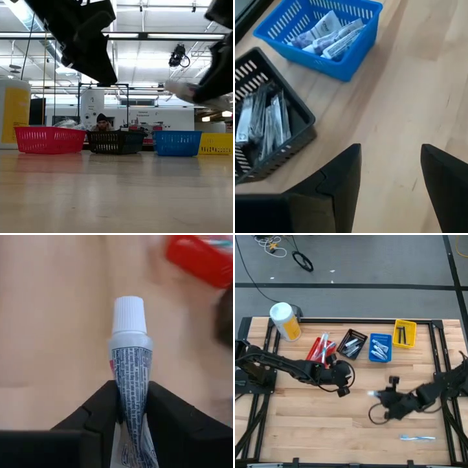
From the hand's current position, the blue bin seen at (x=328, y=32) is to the left.
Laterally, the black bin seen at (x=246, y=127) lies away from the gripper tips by 18 cm left.
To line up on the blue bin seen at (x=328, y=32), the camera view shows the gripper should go up.
